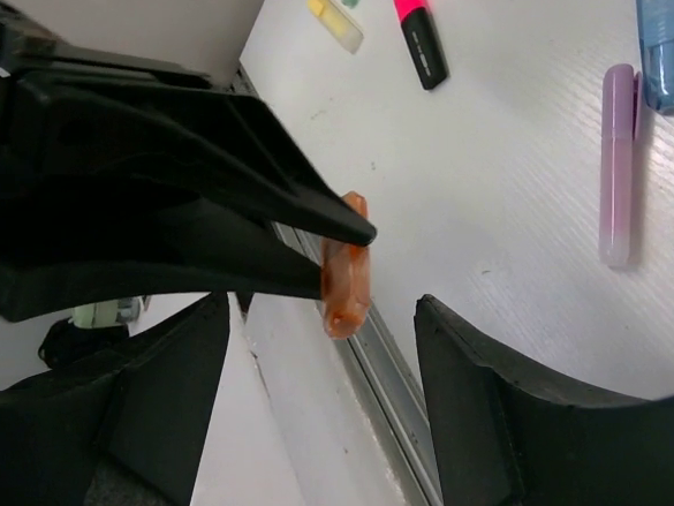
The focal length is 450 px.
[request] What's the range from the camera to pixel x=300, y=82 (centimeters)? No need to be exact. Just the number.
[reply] 57
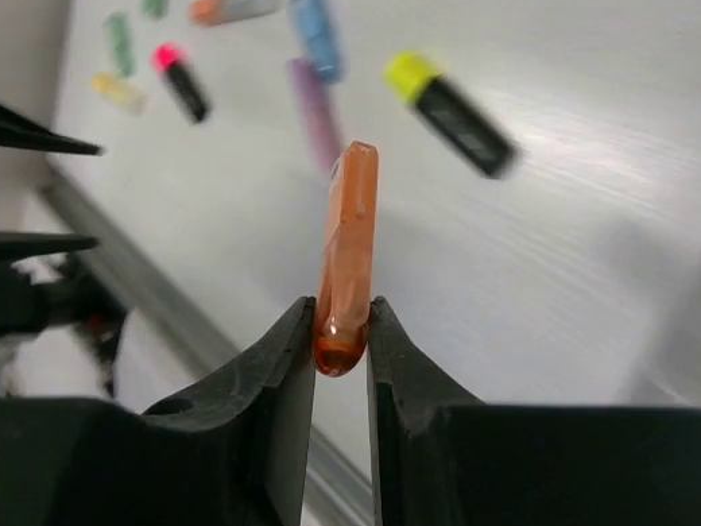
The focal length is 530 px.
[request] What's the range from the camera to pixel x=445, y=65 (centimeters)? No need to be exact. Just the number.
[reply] 33
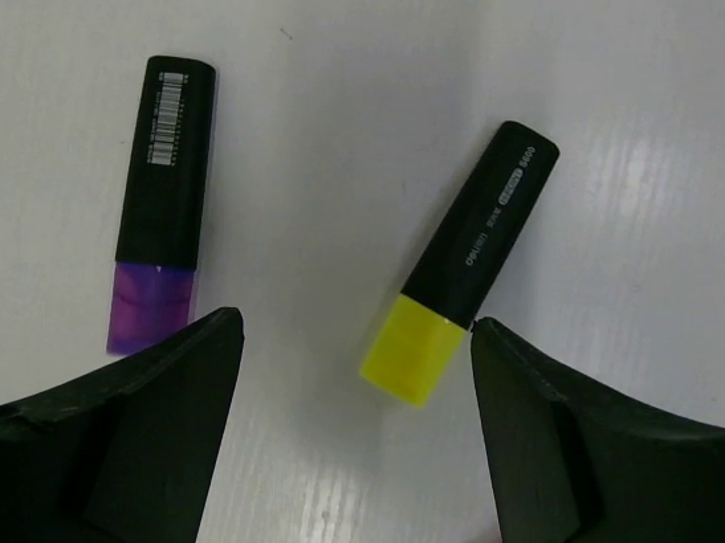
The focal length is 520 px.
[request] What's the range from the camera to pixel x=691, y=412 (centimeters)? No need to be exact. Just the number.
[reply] 19
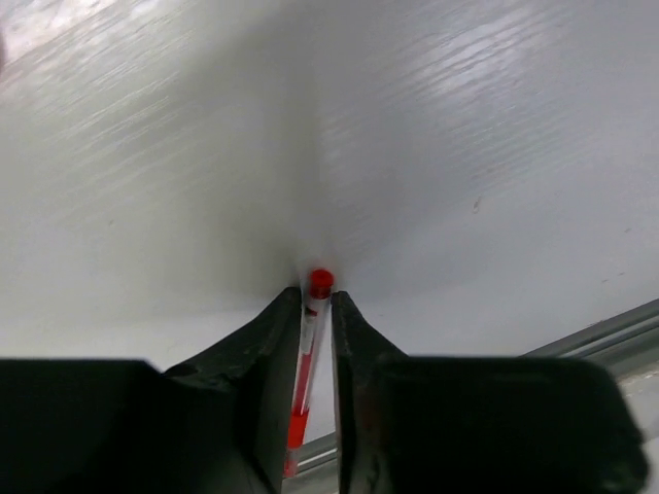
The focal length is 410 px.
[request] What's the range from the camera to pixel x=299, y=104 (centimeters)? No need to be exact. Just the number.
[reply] 11
